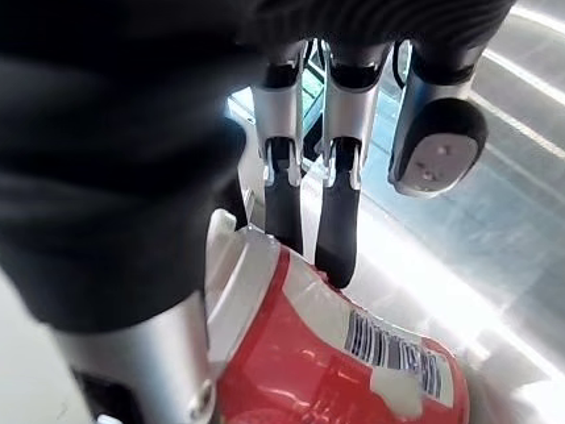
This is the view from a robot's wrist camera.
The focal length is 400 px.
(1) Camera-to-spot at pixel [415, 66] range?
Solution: 11.3 centimetres
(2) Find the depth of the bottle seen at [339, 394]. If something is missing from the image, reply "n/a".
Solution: 10.5 centimetres
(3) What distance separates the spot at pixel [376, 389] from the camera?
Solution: 11.0 centimetres
